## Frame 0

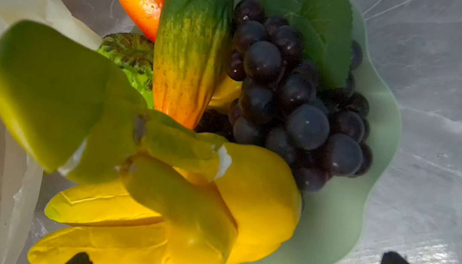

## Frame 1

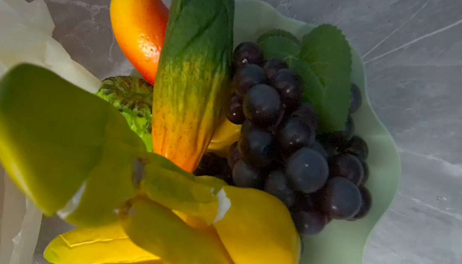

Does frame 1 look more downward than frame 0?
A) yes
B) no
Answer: B
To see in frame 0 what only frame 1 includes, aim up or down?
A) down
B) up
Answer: B
